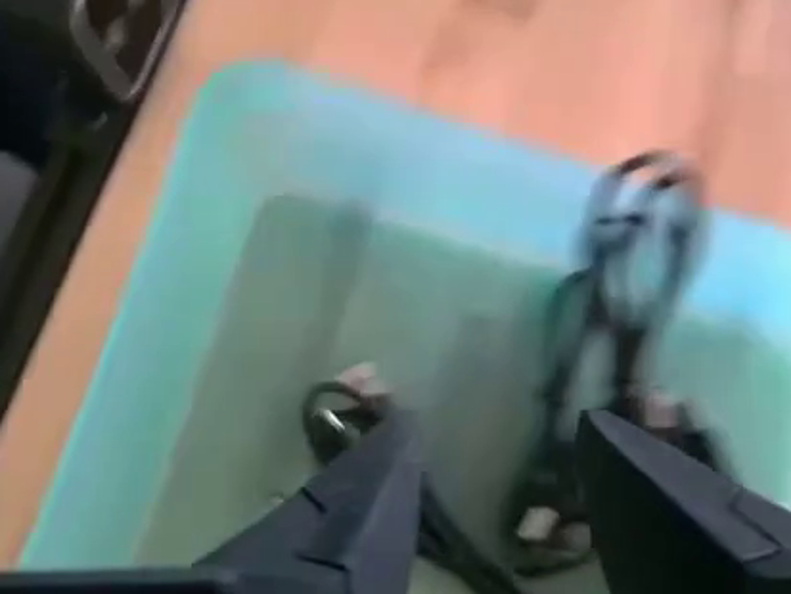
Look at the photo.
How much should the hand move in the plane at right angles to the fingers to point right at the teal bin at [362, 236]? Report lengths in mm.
Left 43 mm / up 6 mm.
